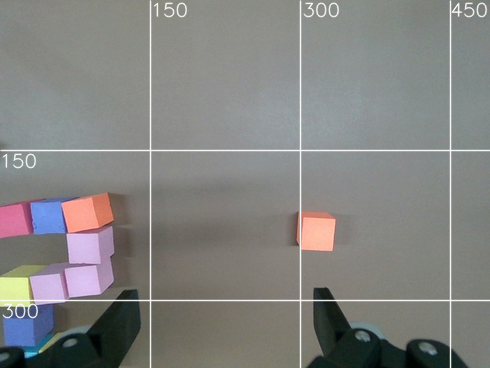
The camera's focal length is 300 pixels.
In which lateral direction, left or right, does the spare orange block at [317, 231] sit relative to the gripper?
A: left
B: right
B
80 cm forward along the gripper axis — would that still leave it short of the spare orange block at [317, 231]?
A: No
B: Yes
A
